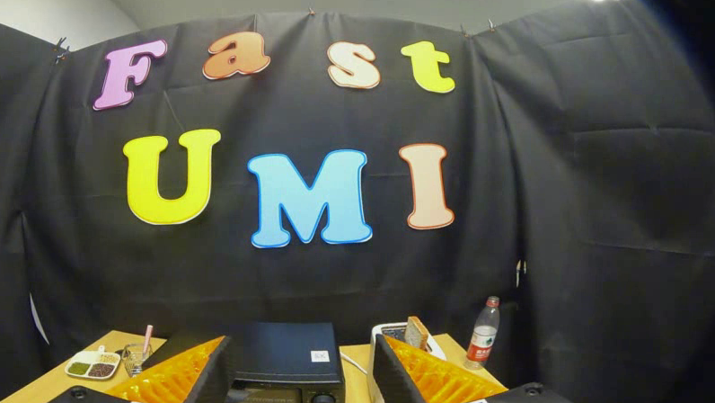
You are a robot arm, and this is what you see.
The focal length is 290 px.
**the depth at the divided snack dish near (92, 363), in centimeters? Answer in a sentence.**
In camera coordinates, the divided snack dish near (92, 363) has a depth of 33.5 centimeters.

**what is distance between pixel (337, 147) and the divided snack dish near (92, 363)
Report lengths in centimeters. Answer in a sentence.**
The segment joining pixel (337, 147) and the divided snack dish near (92, 363) has a length of 94.7 centimeters.

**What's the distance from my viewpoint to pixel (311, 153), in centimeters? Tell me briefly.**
Pixel (311, 153) appears at a camera distance of 80.5 centimeters.

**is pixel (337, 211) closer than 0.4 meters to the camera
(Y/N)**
N

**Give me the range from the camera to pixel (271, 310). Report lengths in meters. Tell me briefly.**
Pixel (271, 310) has a depth from the camera of 0.724 meters.

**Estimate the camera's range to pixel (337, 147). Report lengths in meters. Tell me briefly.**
The z-distance from the camera to pixel (337, 147) is 0.828 meters.

